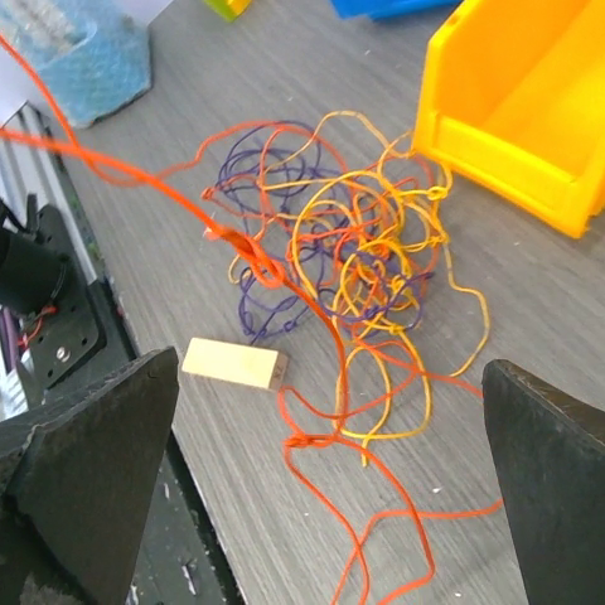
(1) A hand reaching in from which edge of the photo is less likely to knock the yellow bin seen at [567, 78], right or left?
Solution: Left.
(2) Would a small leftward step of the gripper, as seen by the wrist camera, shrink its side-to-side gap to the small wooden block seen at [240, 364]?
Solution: Yes.
